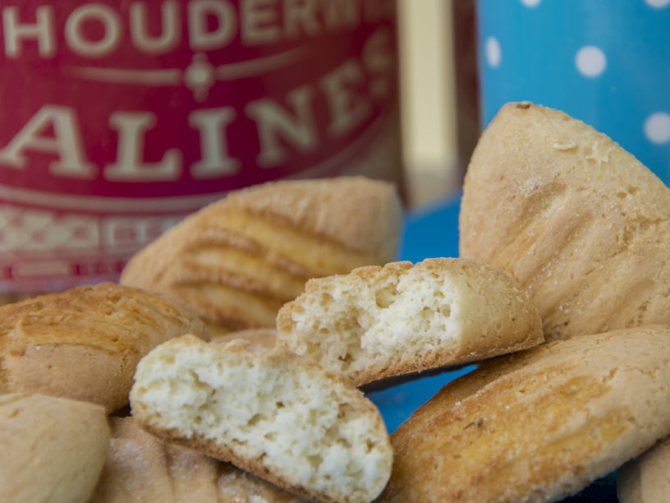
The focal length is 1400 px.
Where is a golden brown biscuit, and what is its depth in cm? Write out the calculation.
Location: (268, 246)
Opposite edges: (123, 283), (399, 206)
Span in the image = sqrt((399 - 123)**2 + (283 - 206)**2) = 287 px
Physical span ~ 6.8 cm
Distance from the camera = focal length * physical span / span in the image = 1400 * 6.8 / 287 = 33.2 cm
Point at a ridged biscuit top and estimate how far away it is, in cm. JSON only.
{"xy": [589, 228], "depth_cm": 27.2}
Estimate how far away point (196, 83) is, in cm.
39.7
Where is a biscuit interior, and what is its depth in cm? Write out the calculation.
Location: (266, 417)
Opposite edges: (138, 368), (389, 467)
Span in the image = sqrt((389 - 138)**2 + (467 - 368)**2) = 270 px
Physical span ~ 4.7 cm
Distance from the camera = focal length * physical span / span in the image = 1400 * 4.7 / 270 = 24.4 cm
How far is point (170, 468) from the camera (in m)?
0.25
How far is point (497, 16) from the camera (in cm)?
31.5
